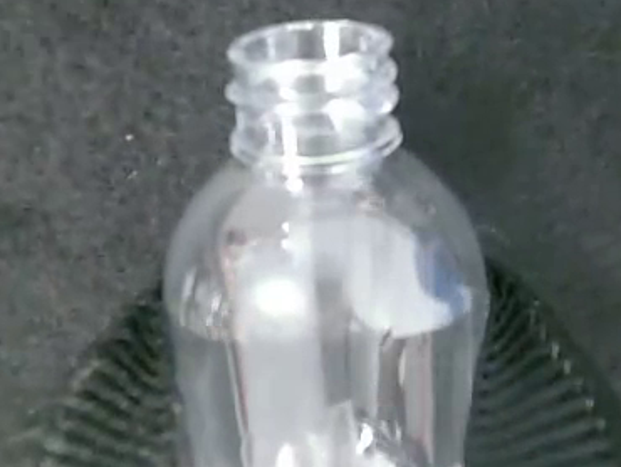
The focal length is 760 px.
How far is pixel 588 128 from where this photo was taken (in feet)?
0.408

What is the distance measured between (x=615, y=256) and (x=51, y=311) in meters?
0.105

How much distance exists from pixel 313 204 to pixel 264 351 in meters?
0.022

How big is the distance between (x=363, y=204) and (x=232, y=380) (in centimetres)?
3.1

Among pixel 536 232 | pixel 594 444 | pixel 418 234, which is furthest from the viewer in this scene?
pixel 536 232

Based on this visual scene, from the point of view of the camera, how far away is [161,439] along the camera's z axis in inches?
3.94

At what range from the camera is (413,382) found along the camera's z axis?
0.361 feet

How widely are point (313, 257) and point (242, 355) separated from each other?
0.017 meters

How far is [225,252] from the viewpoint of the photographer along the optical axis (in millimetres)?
111

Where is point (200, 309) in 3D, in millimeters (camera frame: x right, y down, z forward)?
(-16, 11, 111)

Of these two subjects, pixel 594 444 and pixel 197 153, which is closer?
pixel 594 444

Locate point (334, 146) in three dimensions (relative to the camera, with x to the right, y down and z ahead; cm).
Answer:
(0.3, -1.2, 10.5)

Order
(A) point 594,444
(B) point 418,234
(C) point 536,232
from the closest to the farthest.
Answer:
(A) point 594,444 → (B) point 418,234 → (C) point 536,232

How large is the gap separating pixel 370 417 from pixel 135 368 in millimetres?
33

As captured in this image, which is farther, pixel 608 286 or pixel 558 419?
pixel 608 286

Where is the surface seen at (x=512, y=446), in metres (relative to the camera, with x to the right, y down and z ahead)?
(0.024, 0.025, 0.091)

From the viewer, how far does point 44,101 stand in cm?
12.8

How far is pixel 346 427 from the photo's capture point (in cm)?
11.1

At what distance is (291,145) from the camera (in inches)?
4.17

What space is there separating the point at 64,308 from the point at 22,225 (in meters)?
0.018

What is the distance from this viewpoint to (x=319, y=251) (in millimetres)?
107

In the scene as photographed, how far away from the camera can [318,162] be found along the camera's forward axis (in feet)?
0.347

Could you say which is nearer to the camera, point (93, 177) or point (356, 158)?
point (356, 158)
